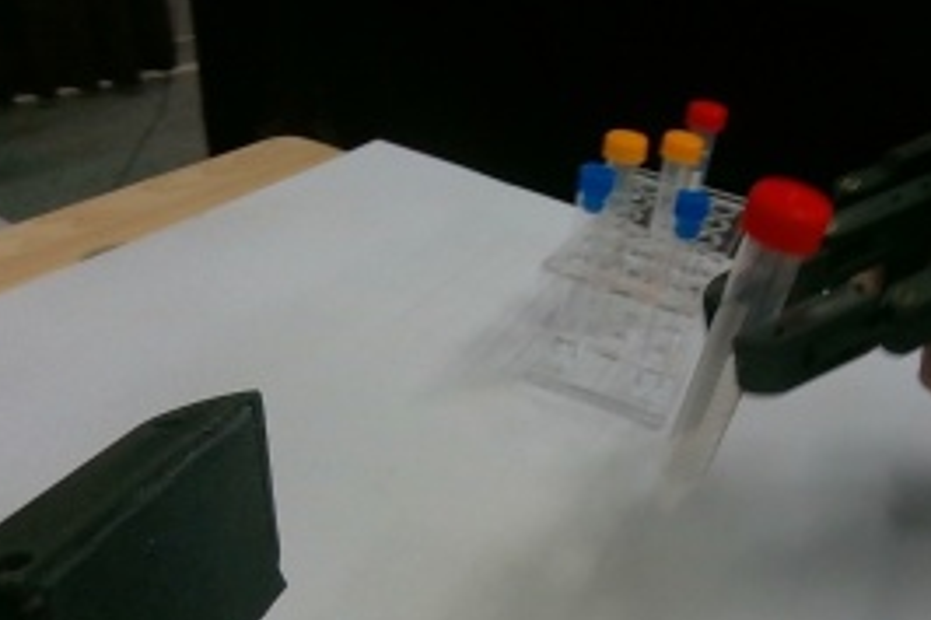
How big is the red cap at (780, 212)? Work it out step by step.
Real size ≈ 2.0 cm
Edges: (750, 199), (824, 232)
Size in pixels = √((824 − 750)² + (232 − 199)²) = 81 px
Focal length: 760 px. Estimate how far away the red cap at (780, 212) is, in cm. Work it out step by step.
Distance = focal length × real size ÷ size in pixels = 760 × 2.0 ÷ 81 = 18.8 cm
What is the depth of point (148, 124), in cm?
209.6
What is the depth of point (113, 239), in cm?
49.7
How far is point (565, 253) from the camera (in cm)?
38.7
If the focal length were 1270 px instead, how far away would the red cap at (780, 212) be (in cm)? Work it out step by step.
Distance = focal length × real size ÷ size in pixels = 1270 × 2.0 ÷ 81 = 31.4 cm
